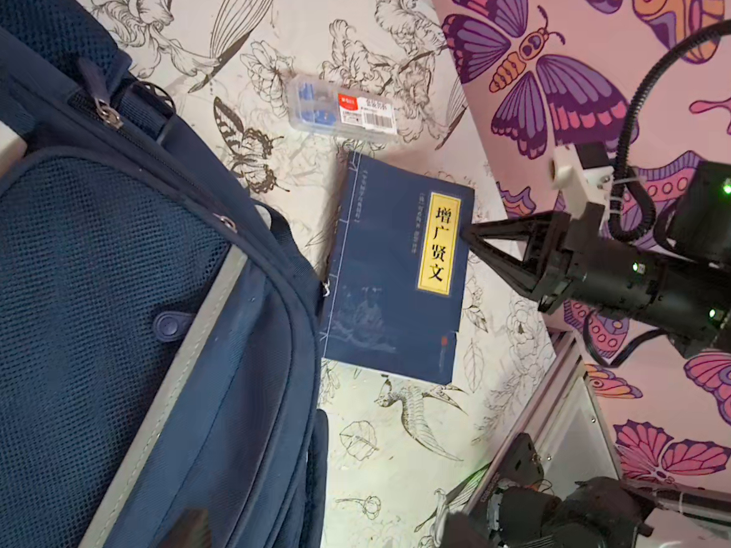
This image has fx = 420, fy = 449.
> If the robot shifts sideways to the camera's right, does it go toward or away from the bag at [33, 300]?
away from
> Turning the photo upside down by flipping it top to bottom, on which side would the bag at [33, 300] appear, left or right?
left
